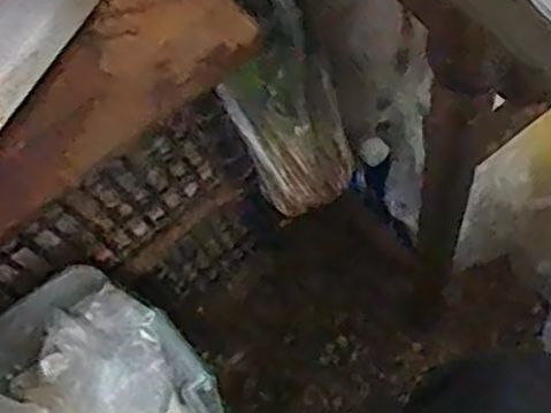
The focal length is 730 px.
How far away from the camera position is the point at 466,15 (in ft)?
2.889

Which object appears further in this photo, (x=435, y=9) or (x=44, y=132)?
(x=435, y=9)

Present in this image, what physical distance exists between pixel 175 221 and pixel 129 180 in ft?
0.287

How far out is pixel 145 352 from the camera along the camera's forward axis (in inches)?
26.76

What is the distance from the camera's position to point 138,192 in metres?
0.773

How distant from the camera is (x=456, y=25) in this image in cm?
88.6

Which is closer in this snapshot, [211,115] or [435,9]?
[211,115]

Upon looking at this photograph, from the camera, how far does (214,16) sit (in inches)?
24.66

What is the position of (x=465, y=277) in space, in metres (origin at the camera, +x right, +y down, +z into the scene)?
(0.253, 0.094, 0.952)

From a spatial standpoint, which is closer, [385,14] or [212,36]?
[212,36]

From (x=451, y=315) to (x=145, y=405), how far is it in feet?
1.459

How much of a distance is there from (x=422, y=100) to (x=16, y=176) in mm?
506

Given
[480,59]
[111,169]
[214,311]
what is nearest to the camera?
[111,169]

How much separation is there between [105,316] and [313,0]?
1.488 ft

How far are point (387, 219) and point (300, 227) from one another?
115 millimetres

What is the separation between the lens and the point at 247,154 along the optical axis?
0.799m

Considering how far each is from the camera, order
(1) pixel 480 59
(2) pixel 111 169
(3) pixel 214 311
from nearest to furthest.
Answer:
1. (2) pixel 111 169
2. (1) pixel 480 59
3. (3) pixel 214 311

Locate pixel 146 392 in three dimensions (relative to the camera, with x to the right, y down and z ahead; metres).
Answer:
(-0.113, 0.168, 0.676)

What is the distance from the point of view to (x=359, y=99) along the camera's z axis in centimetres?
93.6

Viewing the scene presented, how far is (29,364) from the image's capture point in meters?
0.730

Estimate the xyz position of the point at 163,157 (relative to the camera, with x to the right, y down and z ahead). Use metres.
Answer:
(-0.105, -0.047, 0.755)

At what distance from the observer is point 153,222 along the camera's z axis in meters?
0.809

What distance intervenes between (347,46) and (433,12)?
4.43 inches
